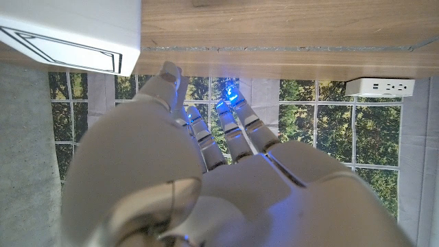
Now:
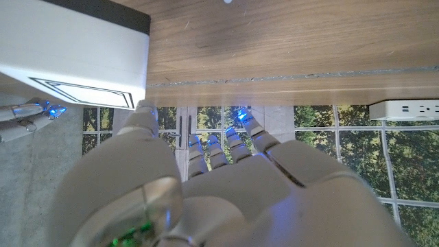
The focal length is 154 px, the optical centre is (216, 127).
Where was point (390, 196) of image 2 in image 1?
[351, 161]
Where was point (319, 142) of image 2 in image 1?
[300, 115]
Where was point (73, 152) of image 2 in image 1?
[42, 122]
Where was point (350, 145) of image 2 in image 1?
[325, 118]
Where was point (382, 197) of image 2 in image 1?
[344, 162]
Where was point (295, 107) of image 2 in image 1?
[281, 81]
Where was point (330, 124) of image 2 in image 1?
[311, 99]
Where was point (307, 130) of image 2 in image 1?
[290, 103]
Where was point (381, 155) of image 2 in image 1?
[349, 127]
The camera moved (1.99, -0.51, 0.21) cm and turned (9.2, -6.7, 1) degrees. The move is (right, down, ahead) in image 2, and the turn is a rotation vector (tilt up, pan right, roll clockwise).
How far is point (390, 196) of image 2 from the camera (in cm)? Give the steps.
Match in image 1: (351, 161)
Lens distortion: small, but non-square pixels can throw off triangulation
Depth ≈ 45.4 cm
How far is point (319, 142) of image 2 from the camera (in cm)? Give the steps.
Match in image 1: (300, 115)
Lens distortion: small
With the camera's turn undone = (300, 115) rotated by (-9.2, 6.7, -1) degrees = (325, 138)
Parallax in x = 325 − 319 = 6 px, too small to triangulate
Depth ≈ 51.9 cm
